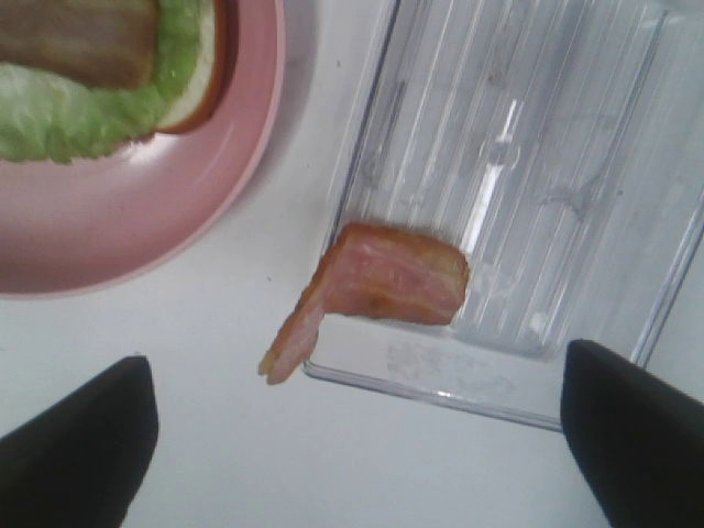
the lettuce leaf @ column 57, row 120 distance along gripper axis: 10.6 cm
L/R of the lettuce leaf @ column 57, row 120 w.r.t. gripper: Left
